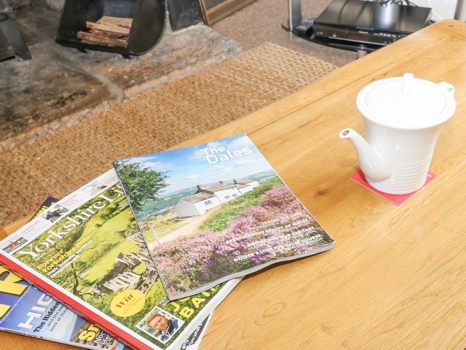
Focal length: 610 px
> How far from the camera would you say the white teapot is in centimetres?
64.1 centimetres
